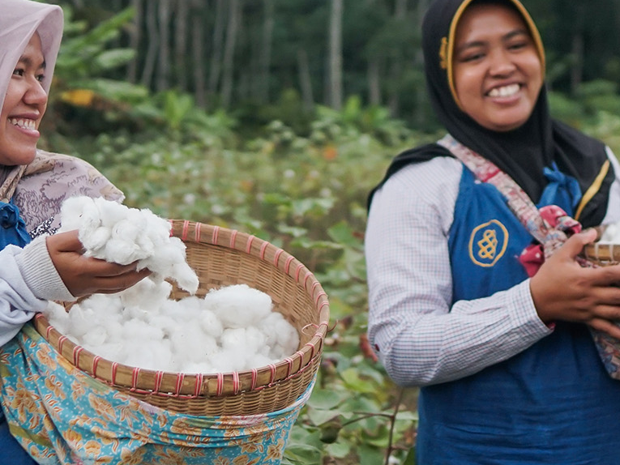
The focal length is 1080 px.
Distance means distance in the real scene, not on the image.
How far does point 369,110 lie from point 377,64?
11517 mm

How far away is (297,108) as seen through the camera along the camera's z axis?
19.8 meters

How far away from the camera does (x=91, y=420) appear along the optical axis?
113 centimetres

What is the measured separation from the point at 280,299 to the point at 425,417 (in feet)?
1.42

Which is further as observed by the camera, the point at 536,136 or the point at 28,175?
the point at 536,136

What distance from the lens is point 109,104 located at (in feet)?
40.6

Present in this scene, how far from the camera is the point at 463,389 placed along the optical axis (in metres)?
1.67

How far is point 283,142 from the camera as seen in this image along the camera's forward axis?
13204 mm

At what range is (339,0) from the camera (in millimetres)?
24403

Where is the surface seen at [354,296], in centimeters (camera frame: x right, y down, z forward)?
(16, 23, 384)

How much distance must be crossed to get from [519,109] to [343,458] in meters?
0.98

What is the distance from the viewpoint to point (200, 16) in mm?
24429

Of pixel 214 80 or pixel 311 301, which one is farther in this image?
pixel 214 80

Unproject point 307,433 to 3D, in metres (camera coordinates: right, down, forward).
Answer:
(-0.01, 0.39, 2.14)

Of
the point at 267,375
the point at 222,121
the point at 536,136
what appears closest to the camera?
the point at 267,375

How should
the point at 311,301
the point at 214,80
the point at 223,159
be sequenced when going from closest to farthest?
the point at 311,301 < the point at 223,159 < the point at 214,80

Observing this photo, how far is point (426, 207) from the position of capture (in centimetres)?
169

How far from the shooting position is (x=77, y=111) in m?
12.9

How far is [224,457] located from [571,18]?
89.8 feet

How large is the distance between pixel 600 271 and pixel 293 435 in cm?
81

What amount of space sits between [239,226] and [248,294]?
2591 mm

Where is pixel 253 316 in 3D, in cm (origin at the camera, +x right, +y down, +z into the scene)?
(-7, 11, 138)
